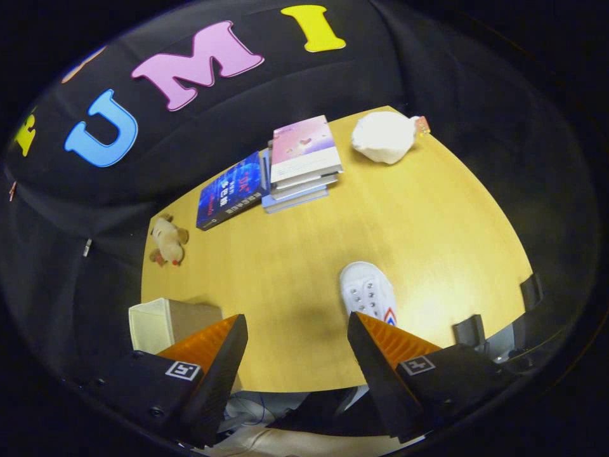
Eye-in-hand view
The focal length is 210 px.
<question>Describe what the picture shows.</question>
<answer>A gripper with orange inner pads reaches over a wooden table holding a white shoe, some books, a small tan plush toy, a white rounded item and a pale box, with colorful letters on the dark backdrop behind.</answer>
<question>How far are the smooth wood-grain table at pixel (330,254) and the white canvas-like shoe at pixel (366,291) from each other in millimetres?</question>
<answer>approx. 130 mm</answer>
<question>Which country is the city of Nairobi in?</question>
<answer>Nairobi is in Kenya.</answer>
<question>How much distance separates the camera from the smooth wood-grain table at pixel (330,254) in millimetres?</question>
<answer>approx. 415 mm</answer>
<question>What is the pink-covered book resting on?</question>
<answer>The pink-covered book is resting on top of a stack of other books.</answer>
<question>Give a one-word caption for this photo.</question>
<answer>Tabletop</answer>
